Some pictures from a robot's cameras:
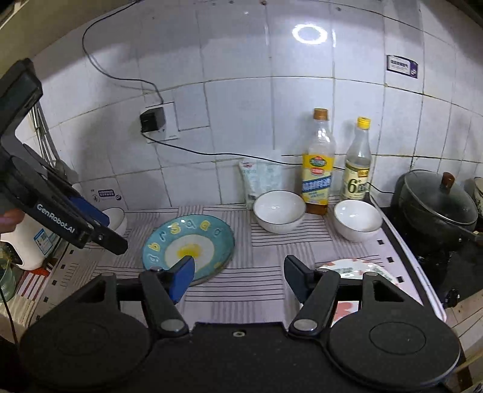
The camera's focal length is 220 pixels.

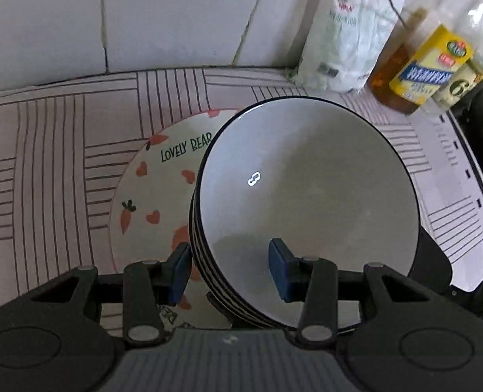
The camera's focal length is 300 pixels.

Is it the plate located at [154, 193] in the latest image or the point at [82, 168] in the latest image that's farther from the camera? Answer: the point at [82, 168] in the latest image
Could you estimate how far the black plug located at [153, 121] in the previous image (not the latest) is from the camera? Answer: 41.3 cm
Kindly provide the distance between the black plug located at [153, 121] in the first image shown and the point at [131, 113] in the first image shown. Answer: 10.9 cm
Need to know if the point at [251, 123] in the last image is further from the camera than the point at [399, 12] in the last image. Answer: no
